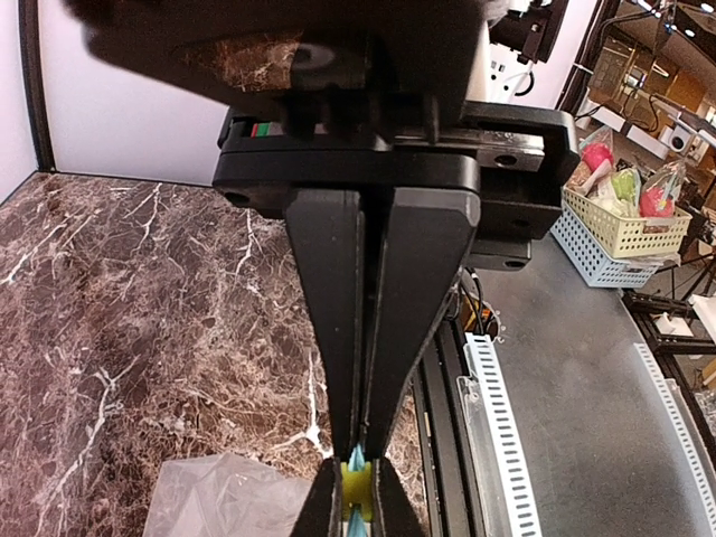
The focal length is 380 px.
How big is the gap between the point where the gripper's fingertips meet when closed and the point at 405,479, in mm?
291

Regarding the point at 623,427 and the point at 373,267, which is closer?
the point at 373,267

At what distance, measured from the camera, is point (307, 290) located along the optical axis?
93mm

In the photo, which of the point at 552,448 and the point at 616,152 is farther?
the point at 616,152

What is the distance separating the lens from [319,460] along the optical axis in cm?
33.7

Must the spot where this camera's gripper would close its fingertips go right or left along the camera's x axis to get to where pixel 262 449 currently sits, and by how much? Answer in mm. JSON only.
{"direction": "left", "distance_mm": 85}

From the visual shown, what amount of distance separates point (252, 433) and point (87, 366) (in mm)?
198

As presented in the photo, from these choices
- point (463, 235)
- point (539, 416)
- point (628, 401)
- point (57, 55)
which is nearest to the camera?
point (463, 235)

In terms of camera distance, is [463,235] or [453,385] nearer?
[463,235]

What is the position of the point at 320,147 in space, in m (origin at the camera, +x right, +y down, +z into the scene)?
(-0.007, -0.031, 0.092)

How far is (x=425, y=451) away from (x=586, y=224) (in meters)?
0.56

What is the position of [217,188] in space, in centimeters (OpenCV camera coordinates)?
(-3.6, -2.2, 10.0)

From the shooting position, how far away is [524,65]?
0.35 meters

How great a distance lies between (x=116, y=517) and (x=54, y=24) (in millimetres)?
776

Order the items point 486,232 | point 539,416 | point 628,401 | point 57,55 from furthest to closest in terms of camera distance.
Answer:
point 57,55 > point 628,401 > point 539,416 > point 486,232

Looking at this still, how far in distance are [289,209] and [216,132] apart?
0.63 metres

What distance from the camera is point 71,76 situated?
52.7cm

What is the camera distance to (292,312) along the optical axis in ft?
1.53

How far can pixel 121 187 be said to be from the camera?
0.58 meters

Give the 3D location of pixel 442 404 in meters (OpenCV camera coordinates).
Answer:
(0.106, 0.152, 0.410)

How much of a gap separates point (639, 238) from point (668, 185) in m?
0.12

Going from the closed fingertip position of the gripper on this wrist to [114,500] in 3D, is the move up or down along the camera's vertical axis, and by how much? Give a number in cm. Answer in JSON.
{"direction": "down", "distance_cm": 15.1}

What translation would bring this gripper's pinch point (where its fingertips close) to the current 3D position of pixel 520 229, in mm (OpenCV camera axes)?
(53, -67, 23)

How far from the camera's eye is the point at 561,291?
0.62m

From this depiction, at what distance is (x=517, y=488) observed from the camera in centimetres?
34.0

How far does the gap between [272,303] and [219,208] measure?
21.9 cm

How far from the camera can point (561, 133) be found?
3.27 inches
